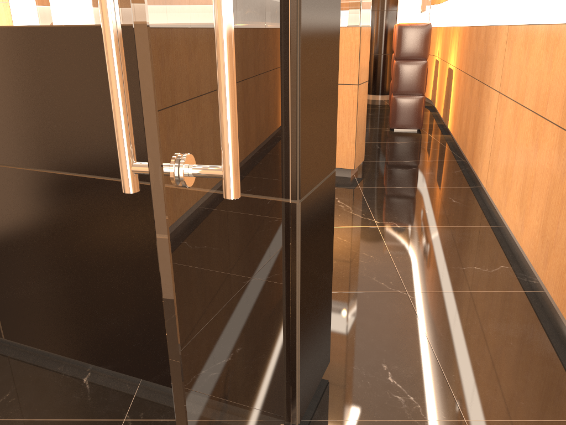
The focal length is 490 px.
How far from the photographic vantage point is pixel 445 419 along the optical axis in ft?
6.28

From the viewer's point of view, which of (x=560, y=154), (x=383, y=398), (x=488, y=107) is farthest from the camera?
(x=488, y=107)

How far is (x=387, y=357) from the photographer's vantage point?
228 cm

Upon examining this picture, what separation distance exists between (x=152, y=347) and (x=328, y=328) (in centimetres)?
73

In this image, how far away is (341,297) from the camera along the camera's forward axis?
9.14ft

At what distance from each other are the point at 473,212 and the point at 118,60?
3.86 meters

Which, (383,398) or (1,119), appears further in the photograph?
(383,398)

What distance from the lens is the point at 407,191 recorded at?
4.59 m

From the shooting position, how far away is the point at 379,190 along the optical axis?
4.64 meters

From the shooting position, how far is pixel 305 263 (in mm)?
1653

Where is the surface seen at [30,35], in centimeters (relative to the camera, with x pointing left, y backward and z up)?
(87, -169, 61)

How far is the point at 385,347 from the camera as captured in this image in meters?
2.35

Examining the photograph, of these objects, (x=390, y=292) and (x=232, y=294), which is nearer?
(x=232, y=294)

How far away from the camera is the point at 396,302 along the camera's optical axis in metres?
2.74

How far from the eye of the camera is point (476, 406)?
1.98 meters

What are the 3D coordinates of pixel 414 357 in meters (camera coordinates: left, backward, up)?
(-0.61, -2.28, -0.67)

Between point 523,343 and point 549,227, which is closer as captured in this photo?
point 523,343

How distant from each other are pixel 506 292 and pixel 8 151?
2.63 m

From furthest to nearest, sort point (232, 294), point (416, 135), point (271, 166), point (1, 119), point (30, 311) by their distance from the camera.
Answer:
1. point (416, 135)
2. point (30, 311)
3. point (1, 119)
4. point (271, 166)
5. point (232, 294)

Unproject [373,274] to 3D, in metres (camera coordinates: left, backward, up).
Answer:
(-0.56, -3.05, -0.39)

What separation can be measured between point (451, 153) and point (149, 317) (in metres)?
4.92

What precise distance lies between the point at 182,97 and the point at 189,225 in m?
0.18

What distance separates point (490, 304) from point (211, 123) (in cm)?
240
